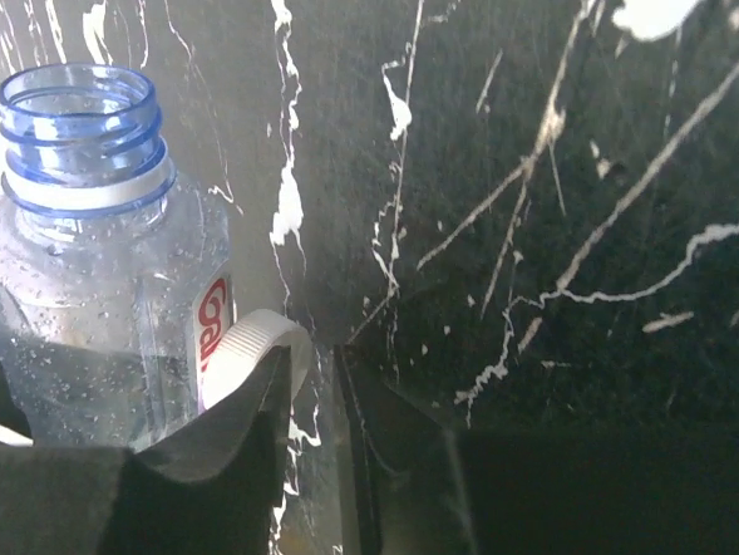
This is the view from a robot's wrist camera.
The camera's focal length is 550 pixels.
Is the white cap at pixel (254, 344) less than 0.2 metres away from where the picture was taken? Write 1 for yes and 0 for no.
1
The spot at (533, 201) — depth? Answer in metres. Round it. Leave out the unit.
0.09
